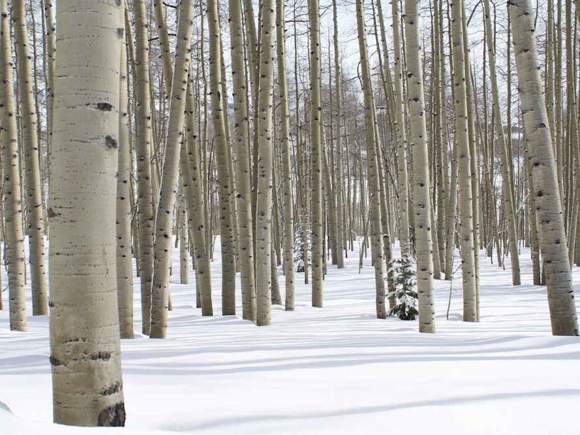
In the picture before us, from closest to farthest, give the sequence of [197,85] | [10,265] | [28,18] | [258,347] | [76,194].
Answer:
1. [76,194]
2. [258,347]
3. [10,265]
4. [197,85]
5. [28,18]

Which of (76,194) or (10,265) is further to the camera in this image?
(10,265)

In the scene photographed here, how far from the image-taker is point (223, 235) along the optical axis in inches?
214

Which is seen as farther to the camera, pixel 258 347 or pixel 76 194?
pixel 258 347

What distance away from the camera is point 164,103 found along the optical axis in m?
10.7

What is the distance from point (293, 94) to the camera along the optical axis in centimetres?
1791

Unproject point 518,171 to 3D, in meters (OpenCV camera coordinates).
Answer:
(8.59, -1.72, 17.73)

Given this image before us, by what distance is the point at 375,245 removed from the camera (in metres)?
6.20

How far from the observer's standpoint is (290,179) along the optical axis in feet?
21.1

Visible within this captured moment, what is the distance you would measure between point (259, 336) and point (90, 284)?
2620mm

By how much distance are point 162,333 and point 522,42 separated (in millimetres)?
3595

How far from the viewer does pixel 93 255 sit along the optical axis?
1396mm

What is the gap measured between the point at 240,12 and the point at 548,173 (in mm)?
3470

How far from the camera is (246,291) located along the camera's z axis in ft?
17.2

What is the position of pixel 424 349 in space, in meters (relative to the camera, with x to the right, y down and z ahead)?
(0.80, 0.78, 2.80)

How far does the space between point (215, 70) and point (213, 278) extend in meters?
7.99

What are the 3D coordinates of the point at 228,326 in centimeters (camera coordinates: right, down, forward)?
(-62, 110, 484)

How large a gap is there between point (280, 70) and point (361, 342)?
395 centimetres

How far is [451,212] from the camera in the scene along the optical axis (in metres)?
8.79

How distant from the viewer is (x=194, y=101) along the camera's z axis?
17.1 feet

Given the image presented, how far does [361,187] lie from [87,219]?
18095mm

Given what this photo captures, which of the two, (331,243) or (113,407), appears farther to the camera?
(331,243)

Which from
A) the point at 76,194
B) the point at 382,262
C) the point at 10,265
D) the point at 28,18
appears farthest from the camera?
the point at 28,18
